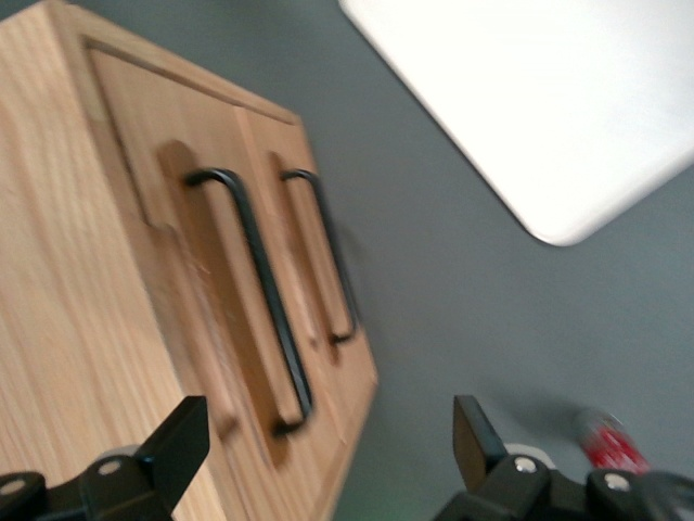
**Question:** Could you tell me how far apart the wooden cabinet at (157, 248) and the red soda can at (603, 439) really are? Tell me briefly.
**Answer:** Looks like 49.8 cm.

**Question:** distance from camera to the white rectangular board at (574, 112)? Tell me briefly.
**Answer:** 44.0 cm or so.

